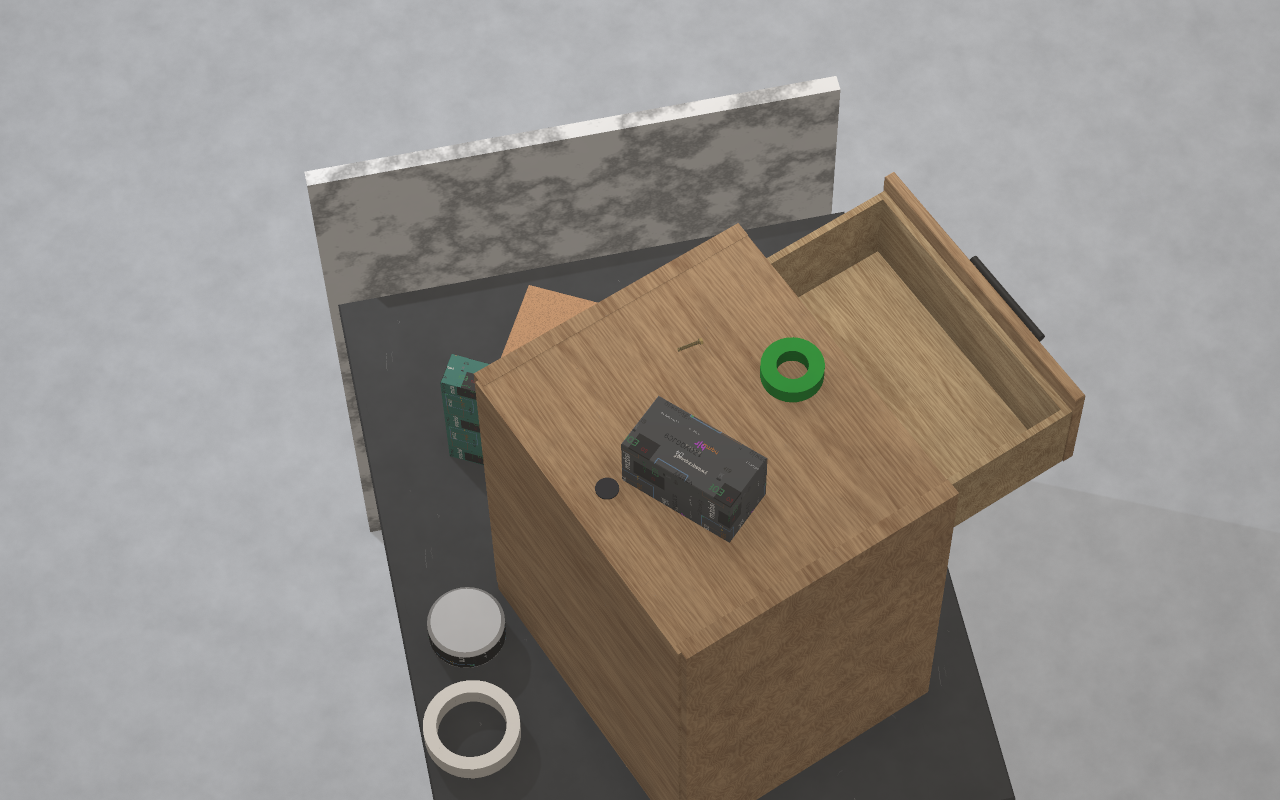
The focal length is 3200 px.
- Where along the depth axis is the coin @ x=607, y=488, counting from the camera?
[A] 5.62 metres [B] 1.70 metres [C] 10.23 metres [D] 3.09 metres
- [D] 3.09 metres
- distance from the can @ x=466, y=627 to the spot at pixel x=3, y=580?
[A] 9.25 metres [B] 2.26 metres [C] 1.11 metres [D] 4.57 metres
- [C] 1.11 metres
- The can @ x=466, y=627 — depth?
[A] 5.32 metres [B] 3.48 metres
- [B] 3.48 metres
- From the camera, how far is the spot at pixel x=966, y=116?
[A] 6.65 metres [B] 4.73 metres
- [B] 4.73 metres
